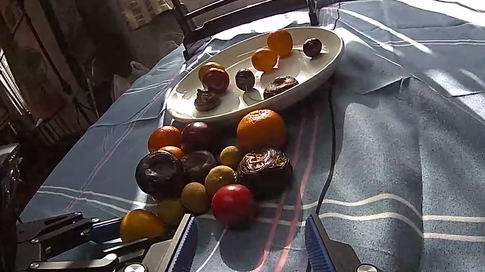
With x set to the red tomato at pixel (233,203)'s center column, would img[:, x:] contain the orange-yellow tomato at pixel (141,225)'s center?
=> No
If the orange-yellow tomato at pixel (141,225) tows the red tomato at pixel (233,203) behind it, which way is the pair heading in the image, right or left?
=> Left
